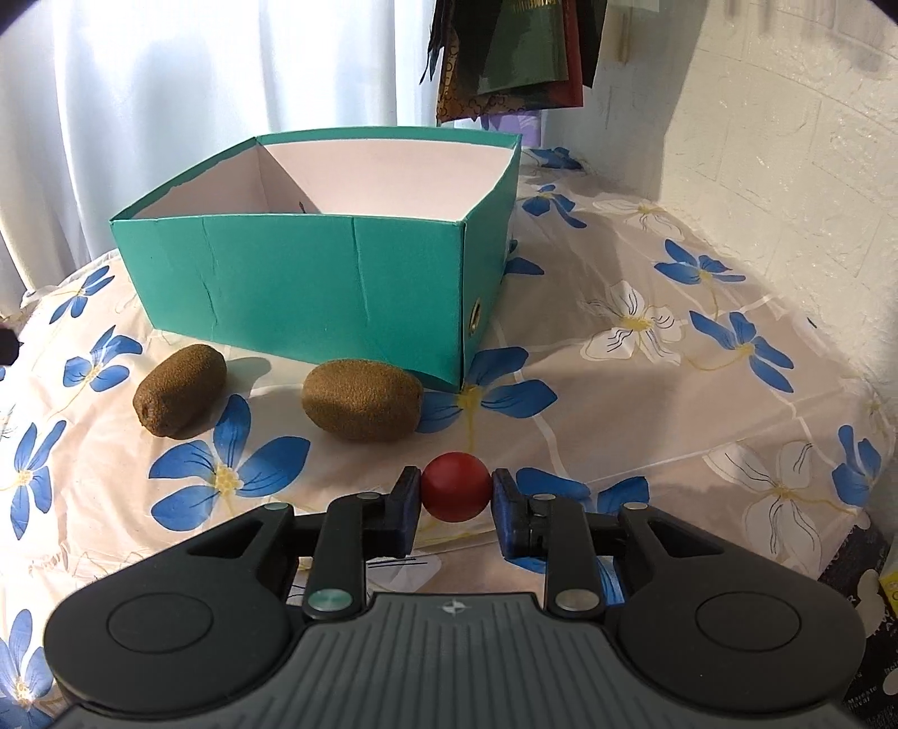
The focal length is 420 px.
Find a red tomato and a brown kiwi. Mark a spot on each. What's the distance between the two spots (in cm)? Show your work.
Red tomato: pixel (456, 484), depth ≈ 13.0 cm
Brown kiwi: pixel (366, 401), depth ≈ 20.8 cm
Gap in the image plane ≈ 5.0 cm
Depth gap = 20.8 − 13.0 = 7.8 cm
Total distance = √(gap in the image plane² + depth gap²) = √(5.0² + 7.8²) = 9.3 cm
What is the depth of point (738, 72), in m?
0.273
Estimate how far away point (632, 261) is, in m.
0.371
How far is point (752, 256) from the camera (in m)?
0.365
